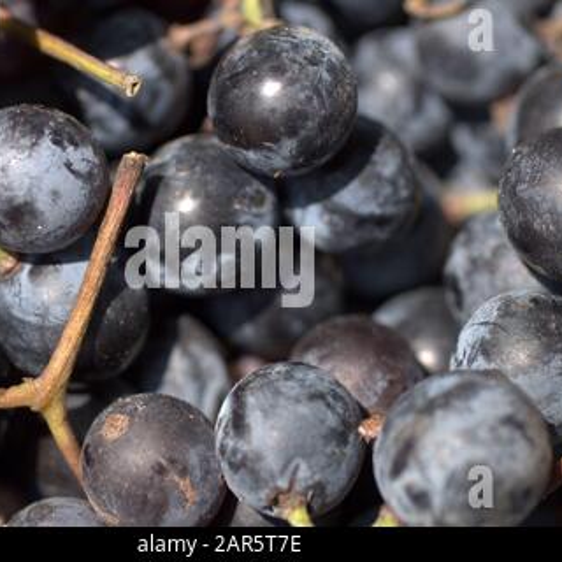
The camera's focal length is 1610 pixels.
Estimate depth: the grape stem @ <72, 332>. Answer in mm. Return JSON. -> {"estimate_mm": 159}
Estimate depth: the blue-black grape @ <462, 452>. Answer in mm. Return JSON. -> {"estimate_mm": 141}
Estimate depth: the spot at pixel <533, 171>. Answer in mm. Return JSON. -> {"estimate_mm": 162}
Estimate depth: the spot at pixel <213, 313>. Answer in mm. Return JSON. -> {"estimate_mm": 189}
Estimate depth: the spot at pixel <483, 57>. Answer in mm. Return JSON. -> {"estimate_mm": 200}
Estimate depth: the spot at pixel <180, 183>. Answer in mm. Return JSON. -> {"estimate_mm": 171}
